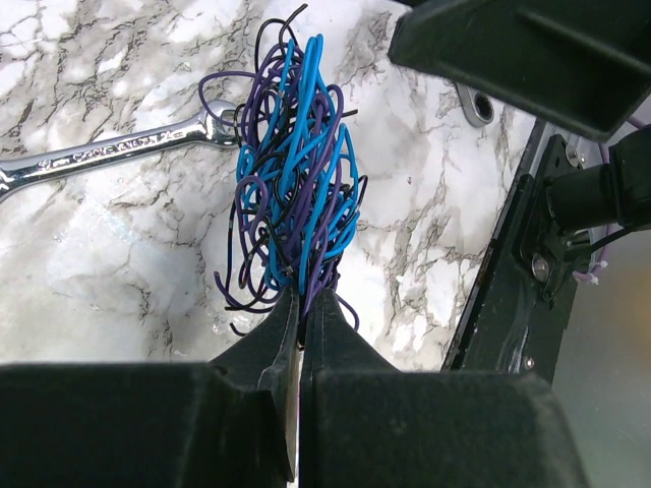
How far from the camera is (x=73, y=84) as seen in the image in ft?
0.649

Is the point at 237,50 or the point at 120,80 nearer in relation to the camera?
the point at 120,80

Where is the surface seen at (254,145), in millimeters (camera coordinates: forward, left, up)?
(159, 29, 41)

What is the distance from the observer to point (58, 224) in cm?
18.4

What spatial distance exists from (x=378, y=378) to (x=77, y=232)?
7.86 inches

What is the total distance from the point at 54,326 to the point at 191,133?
120 mm

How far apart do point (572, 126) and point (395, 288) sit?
18.0cm

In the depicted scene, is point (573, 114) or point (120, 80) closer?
point (573, 114)

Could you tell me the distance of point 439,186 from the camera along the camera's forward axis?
34.7cm

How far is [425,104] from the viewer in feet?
1.164

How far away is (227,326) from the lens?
221mm

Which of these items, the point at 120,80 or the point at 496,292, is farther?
the point at 496,292

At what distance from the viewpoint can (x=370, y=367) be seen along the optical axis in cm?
7.8

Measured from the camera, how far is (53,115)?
0.191 metres

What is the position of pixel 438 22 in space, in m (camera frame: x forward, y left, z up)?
(0.114, -0.032, 0.066)

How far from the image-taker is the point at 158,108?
22.0 centimetres

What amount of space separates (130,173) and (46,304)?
0.075 metres
